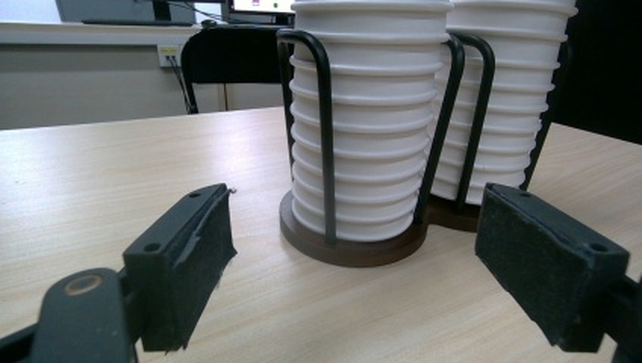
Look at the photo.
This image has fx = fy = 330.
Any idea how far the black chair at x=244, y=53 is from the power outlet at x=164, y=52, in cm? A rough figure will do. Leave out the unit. 57
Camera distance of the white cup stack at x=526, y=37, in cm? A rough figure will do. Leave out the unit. 19
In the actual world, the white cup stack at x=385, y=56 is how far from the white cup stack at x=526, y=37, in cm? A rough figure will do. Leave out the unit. 10
